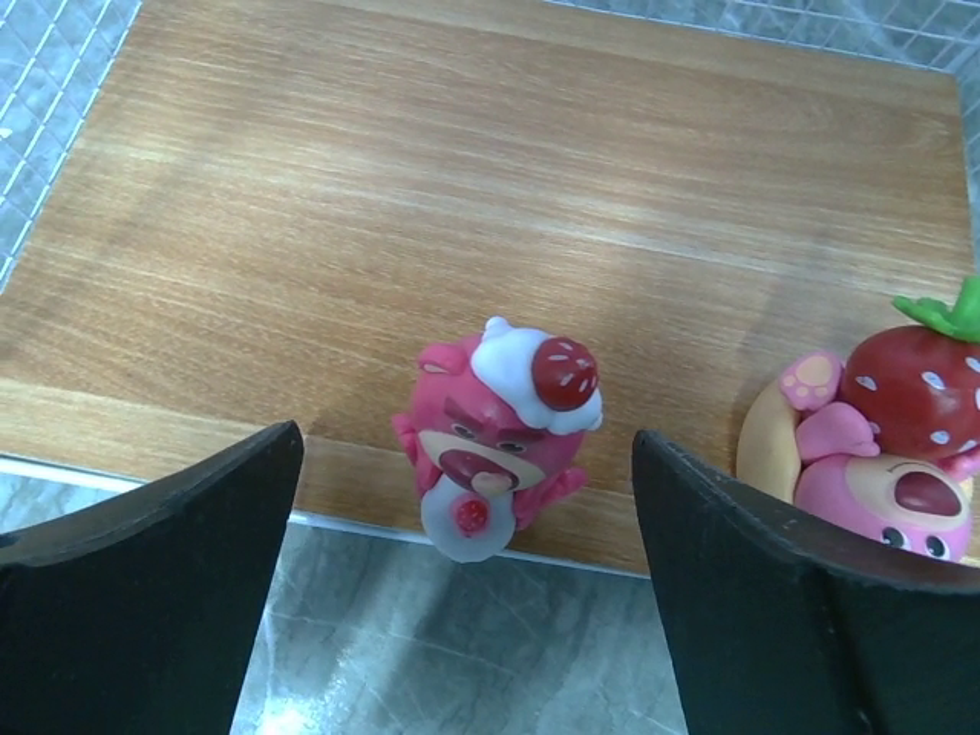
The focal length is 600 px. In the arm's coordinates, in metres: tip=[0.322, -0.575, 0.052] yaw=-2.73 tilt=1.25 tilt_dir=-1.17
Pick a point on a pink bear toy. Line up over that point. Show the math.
Pink bear toy: pixel (498, 429)
Spot straight below the gripper: (464, 442)
Offset right in the image ≈ 0.006 m
Offset up in the image ≈ -0.007 m (as if seen from straight overhead; perspective puts the point's pixel above the landing spot)
Image right, in the arm's axes = (cos(yaw), sin(yaw)) = (cos(-2.73), sin(-2.73)) = (-0.916, -0.400)
Image up, in the arm's axes = (-sin(yaw), cos(yaw)) = (0.400, -0.916)
Move = offset right * image right + offset up * image up = 0.006 * (-0.916, -0.400) + (-0.007) * (0.400, -0.916) = (-0.008, 0.004) m
New position = tip + move = (0.322, -0.575) + (-0.008, 0.004) = (0.314, -0.571) m
Length of the move = sqrt((-0.008)^2 + 0.004^2) = 0.009 m
Already lined up (within 0.02 m)? 0.009 < 0.02, so yes
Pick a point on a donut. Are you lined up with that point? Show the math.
Donut: pixel (770, 444)
Spot straight below the gripper: (464, 442)
Offset right in the image ≈ 0.077 m
Offset up in the image ≈ 0.000 m
Image right, in the arm's axes = (cos(yaw), sin(yaw)) = (cos(-2.73), sin(-2.73)) = (-0.916, -0.400)
Image up, in the arm's axes = (-sin(yaw), cos(yaw)) = (0.400, -0.916)
Move = offset right * image right + offset up * image up = 0.077 * (-0.916, -0.400) + 0.000 * (0.400, -0.916) = (-0.071, -0.031) m
New position = tip + move = (0.322, -0.575) + (-0.071, -0.031) = (0.251, -0.606) m
Length of the move = sqrt((-0.071)^2 + (-0.031)^2) = 0.077 m
Lined up (within 0.02 m)? 0.077 >= 0.02, so no
